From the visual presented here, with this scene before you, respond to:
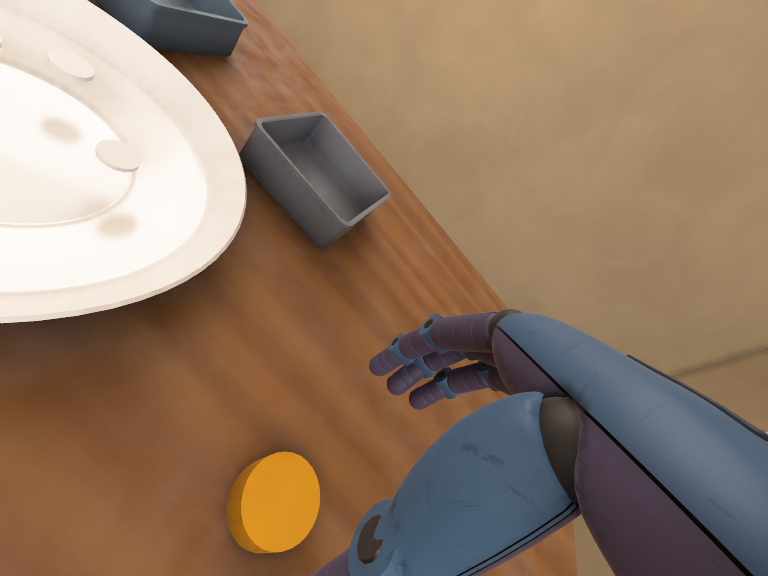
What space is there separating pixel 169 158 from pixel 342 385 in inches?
8.64

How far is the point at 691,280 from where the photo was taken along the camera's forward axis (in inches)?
62.30

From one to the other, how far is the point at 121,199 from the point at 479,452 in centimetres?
25.9

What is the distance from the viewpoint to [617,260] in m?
1.66

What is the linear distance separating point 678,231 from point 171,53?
1.91 meters

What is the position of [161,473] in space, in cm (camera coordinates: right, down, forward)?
(-11.4, 9.5, 17.6)

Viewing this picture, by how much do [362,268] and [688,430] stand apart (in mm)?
330

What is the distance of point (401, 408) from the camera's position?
314mm

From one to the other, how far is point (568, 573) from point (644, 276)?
169.6 centimetres

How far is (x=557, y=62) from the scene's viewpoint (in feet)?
4.56

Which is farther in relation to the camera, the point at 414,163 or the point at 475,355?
the point at 414,163

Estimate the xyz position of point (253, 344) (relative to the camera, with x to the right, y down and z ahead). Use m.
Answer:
(-0.093, 0.040, 0.246)

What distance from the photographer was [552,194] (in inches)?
63.84

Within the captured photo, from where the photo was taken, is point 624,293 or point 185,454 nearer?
point 185,454

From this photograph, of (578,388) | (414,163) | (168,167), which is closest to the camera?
(578,388)

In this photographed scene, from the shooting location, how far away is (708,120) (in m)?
1.31

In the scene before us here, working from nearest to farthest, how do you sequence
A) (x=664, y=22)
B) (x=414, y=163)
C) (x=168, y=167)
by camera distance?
(x=168, y=167) → (x=664, y=22) → (x=414, y=163)

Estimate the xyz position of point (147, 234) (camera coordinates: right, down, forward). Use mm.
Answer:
(-150, -34, 219)

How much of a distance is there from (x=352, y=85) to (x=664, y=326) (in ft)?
6.45

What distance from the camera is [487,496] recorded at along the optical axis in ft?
0.25

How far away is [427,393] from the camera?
0.22 metres

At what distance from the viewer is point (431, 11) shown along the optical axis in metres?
1.46

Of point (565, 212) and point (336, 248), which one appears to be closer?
point (336, 248)
